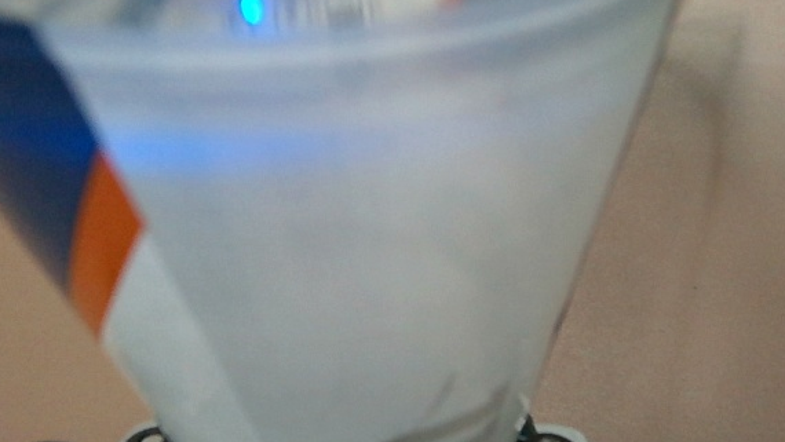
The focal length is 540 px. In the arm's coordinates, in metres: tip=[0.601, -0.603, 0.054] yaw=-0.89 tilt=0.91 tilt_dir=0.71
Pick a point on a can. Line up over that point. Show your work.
Can: pixel (356, 244)
Spot straight below the gripper: (367, 410)
Gap right in the image ≈ 0.000 m
Gap up in the image ≈ 0.027 m
Image right, in the arm's axes = (cos(yaw), sin(yaw)) = (cos(-0.89), sin(-0.89)) = (0.629, -0.777)
Image up, in the arm's axes = (-sin(yaw), cos(yaw)) = (0.777, 0.629)
Move = gap right × image right + gap up × image up = 0.000 × (0.629, -0.777) + 0.027 × (0.777, 0.629) = (0.021, 0.017) m
New position = tip + move = (0.601, -0.603) + (0.021, 0.017) = (0.622, -0.586) m
Length of the move = √(0.021² + 0.017²) = 0.027 m
Already lined up (within 0.02 m)? 0.027 ≥ 0.02, so no
